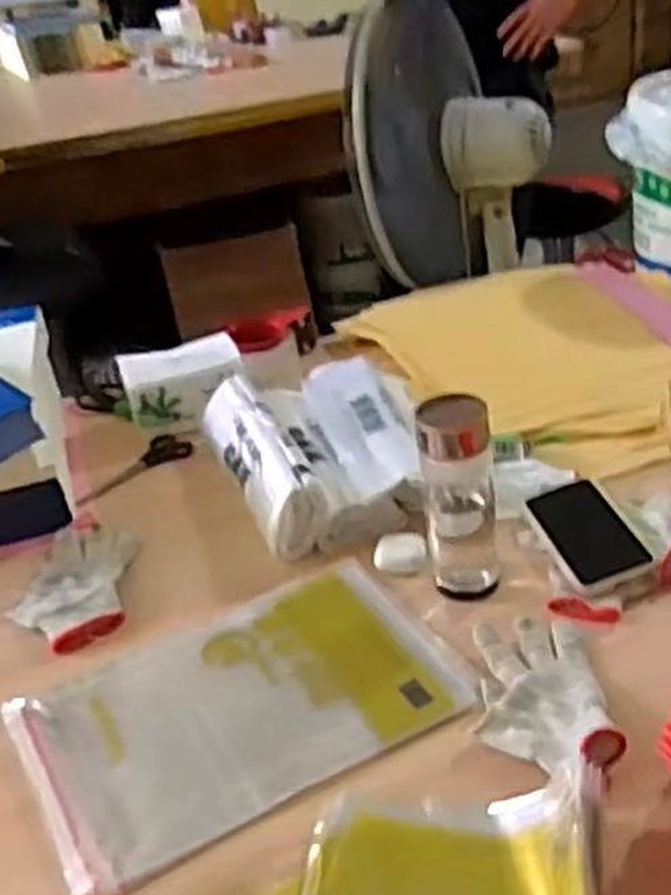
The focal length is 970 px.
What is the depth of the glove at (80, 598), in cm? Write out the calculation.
Edges: (124, 535), (51, 652)
True size ~ 13.6 cm
Size in pixels = sqrt((124 - 51)**2 + (652 - 535)**2) = 138 px
Distance = focal length * true size / size in pixels = 970 * 13.6 / 138 = 95.6 cm
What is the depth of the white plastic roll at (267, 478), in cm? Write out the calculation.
Edges: (221, 384), (316, 552)
True size ~ 21.4 cm
Size in pixels = sqrt((316 - 221)**2 + (552 - 384)**2) = 193 px
Distance = focal length * true size / size in pixels = 970 * 21.4 / 193 = 107.6 cm
